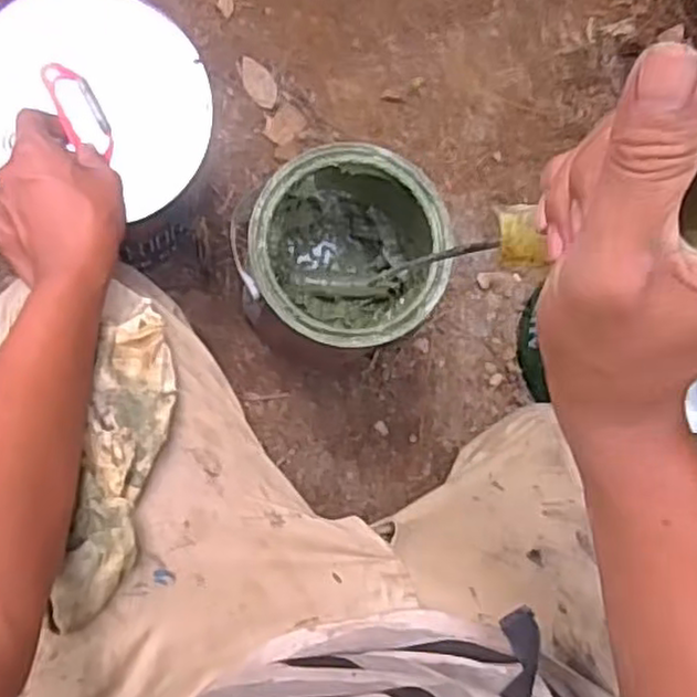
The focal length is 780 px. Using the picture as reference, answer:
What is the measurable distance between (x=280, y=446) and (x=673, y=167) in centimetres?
61.8

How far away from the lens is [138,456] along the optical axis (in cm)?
47.5

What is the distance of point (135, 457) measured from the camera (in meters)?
0.47

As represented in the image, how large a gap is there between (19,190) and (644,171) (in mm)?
414

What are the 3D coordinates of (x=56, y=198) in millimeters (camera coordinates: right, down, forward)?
(-191, -96, 505)

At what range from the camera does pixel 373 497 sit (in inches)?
31.85

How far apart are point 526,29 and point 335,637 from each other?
2.259ft

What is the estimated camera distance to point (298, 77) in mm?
841

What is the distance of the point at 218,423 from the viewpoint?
529mm

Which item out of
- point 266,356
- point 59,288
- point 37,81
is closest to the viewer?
point 59,288

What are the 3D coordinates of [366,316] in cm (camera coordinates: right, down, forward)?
(1.5, -2.9, 78.4)

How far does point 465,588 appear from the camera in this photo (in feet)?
1.78

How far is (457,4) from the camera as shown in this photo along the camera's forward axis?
86.9 centimetres

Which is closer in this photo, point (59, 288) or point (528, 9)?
point (59, 288)

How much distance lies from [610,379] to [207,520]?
30.3 centimetres

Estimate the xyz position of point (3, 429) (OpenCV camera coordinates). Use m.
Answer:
(-0.175, 0.042, 0.385)

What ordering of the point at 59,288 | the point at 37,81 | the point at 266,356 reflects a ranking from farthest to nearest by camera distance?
the point at 266,356 > the point at 37,81 > the point at 59,288

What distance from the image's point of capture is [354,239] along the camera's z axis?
80.9cm

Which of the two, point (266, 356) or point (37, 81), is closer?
point (37, 81)

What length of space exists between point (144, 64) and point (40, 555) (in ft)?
1.35

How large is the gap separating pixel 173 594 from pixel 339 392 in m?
0.38

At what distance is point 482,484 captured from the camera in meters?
0.64
